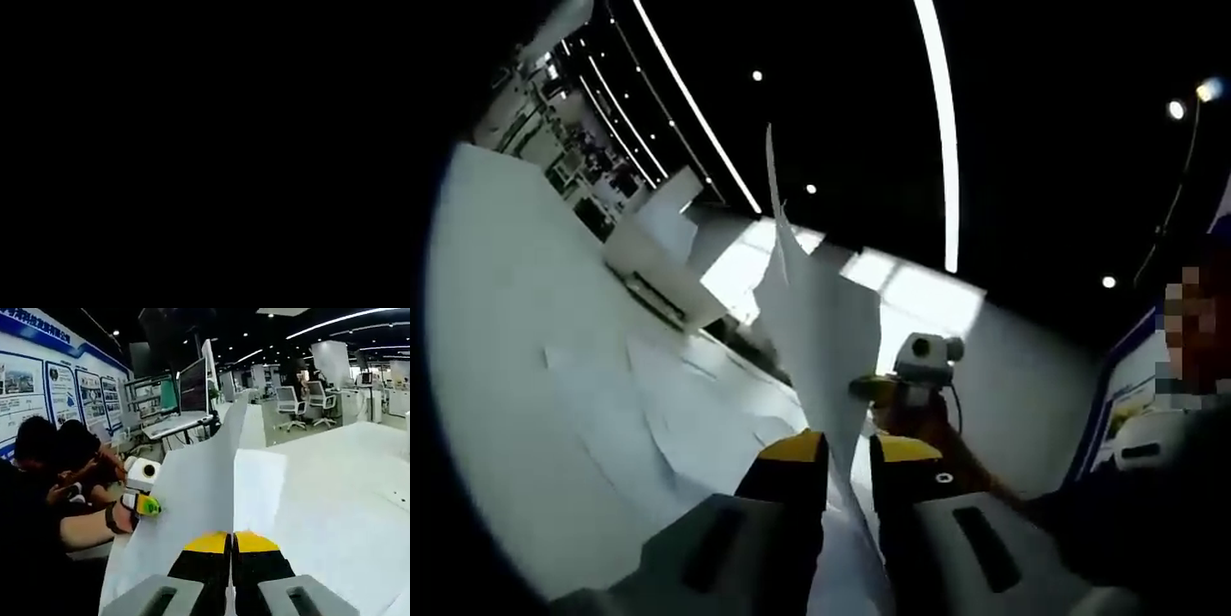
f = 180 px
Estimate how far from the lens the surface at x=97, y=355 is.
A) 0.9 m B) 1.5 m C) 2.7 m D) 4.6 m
C) 2.7 m
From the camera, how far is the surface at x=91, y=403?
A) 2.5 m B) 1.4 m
A) 2.5 m
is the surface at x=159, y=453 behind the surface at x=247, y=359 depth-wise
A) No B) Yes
A) No
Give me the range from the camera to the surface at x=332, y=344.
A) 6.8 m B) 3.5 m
B) 3.5 m
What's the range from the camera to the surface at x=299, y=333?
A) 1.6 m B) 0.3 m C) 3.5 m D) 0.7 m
C) 3.5 m
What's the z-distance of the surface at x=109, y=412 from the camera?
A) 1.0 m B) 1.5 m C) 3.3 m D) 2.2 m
C) 3.3 m
